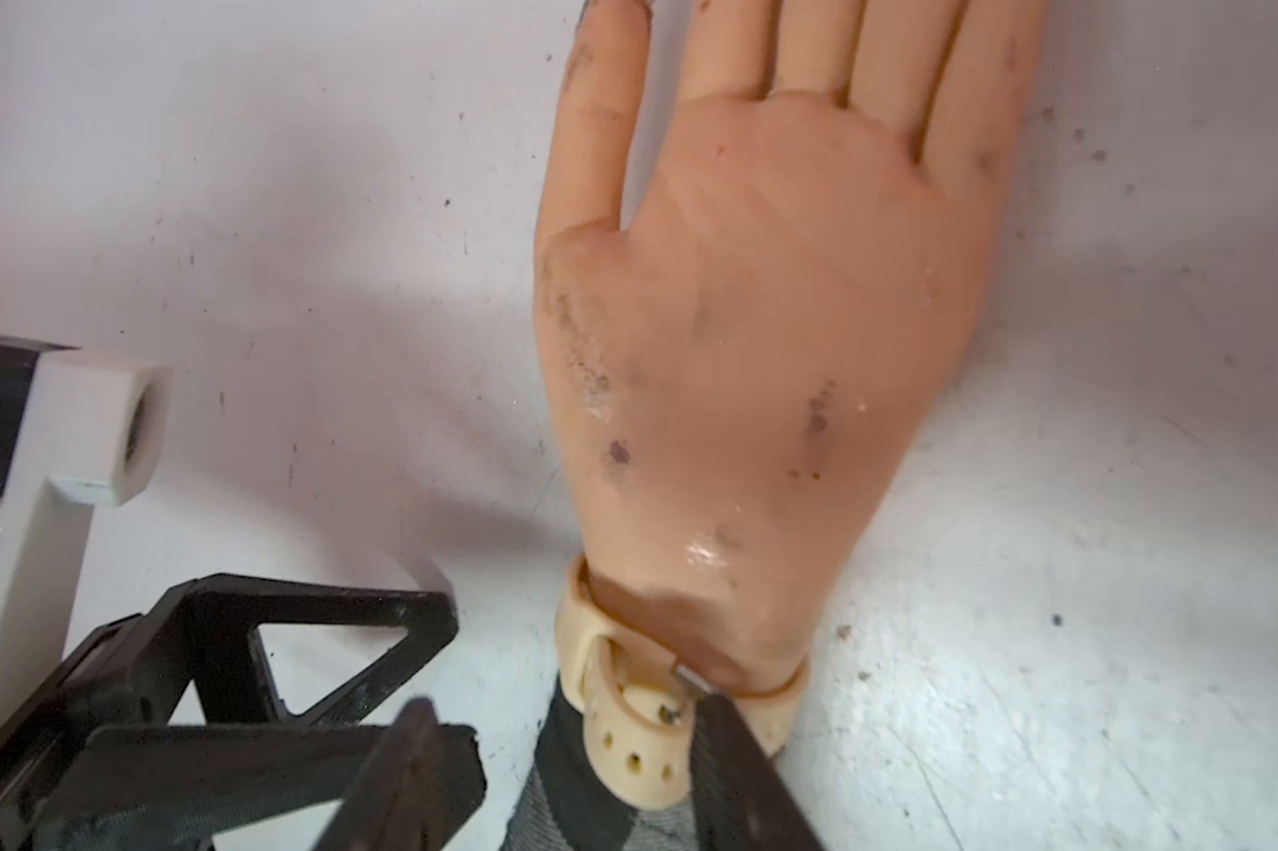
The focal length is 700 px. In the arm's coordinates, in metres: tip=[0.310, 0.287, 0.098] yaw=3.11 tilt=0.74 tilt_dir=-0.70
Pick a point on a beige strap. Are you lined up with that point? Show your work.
Beige strap: at (628, 691)
Where the gripper would land, going straight down: (735, 616)
Error right in the image ≈ -0.018 m
Error up in the image ≈ -0.017 m
Image right, in the arm's axes = (cos(yaw), sin(yaw)) = (cos(3.11), sin(3.11)) = (-1.000, 0.032)
Image up, in the arm's axes = (-sin(yaw), cos(yaw)) = (-0.032, -1.000)
Move = error right × image right + error up × image up = -0.018 × (-1.000, 0.032) + (-0.017) × (-0.032, -1.000) = (0.019, 0.016) m
Goal = tip + move = (0.310, 0.287) + (0.019, 0.016) = (0.329, 0.303) m
Distance to move = √(0.019² + 0.016²) = 0.025 m
Lined up (within 0.02 m)? 0.025 ≥ 0.02, so no
